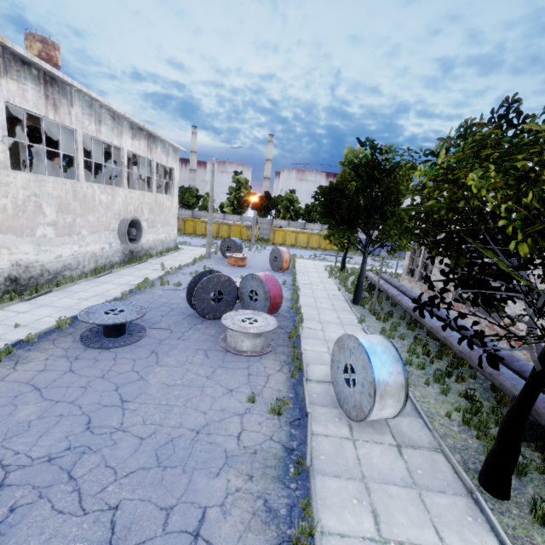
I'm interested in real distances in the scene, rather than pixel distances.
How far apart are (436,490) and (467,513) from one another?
511mm

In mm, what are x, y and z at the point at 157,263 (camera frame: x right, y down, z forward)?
(-9043, -706, 21516)

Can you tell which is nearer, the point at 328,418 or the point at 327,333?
the point at 328,418

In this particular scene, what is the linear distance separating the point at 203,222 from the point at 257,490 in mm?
40332

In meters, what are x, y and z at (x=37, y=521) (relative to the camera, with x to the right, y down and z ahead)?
(-3.51, 3.73, 4.08)

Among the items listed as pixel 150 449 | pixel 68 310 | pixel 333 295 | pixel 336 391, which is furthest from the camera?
pixel 333 295

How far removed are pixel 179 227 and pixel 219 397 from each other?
4449 cm

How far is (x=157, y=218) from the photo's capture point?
24016mm

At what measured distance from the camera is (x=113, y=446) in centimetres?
543

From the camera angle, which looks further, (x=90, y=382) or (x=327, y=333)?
(x=327, y=333)

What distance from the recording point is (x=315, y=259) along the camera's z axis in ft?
103

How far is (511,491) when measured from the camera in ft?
17.7

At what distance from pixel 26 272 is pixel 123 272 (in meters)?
5.54

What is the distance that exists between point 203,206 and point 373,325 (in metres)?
52.5

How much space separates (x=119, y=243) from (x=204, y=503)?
1836cm

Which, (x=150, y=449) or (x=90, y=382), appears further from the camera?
(x=90, y=382)

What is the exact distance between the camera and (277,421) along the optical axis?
6.53 m

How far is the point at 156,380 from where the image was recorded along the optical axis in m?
7.57

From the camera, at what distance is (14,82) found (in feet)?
36.0

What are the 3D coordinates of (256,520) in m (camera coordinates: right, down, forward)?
(-0.25, 4.01, 4.40)

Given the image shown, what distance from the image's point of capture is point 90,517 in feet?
13.8

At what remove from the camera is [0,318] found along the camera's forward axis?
10109 mm

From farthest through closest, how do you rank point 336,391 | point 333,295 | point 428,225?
point 333,295 → point 336,391 → point 428,225
